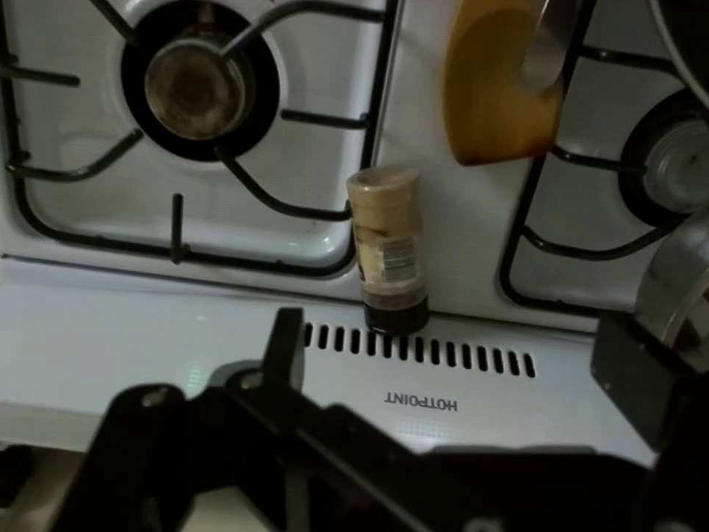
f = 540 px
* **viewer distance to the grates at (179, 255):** 0.37 m
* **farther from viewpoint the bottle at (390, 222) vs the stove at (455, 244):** The stove
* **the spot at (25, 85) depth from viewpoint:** 0.33 m
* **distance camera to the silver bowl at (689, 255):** 0.27 m
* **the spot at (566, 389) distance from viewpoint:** 0.36 m
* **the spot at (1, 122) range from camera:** 0.33 m
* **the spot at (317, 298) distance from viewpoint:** 0.39 m
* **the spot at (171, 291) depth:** 0.37 m
